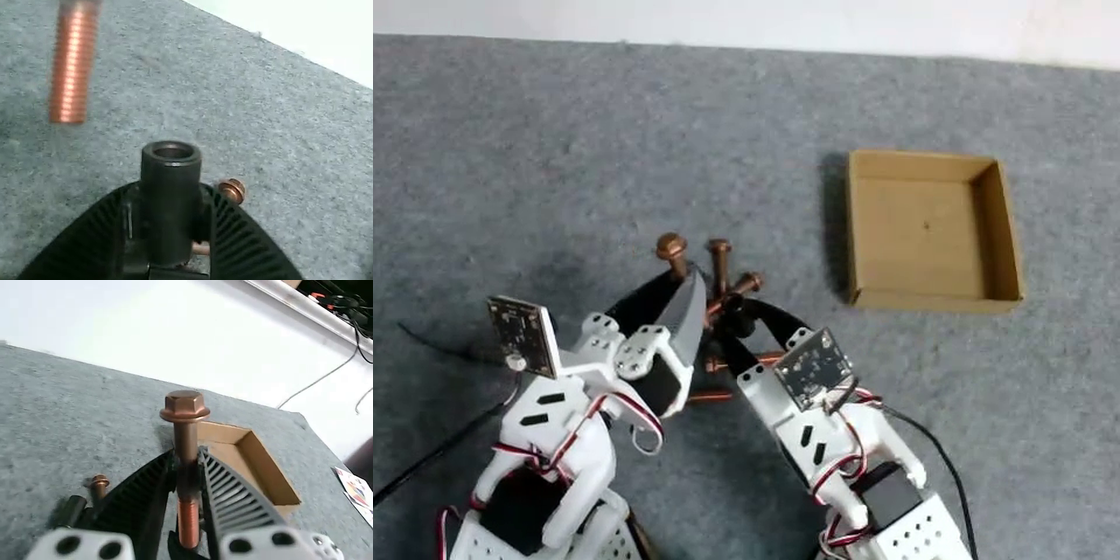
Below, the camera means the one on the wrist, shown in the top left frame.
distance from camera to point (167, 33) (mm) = 452
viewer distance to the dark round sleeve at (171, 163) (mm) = 106
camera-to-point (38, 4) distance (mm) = 448
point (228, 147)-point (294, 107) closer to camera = point (228, 147)
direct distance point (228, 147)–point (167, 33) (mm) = 206
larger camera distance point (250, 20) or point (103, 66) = point (250, 20)
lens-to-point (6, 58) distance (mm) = 351
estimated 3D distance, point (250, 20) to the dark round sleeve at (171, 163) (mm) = 427
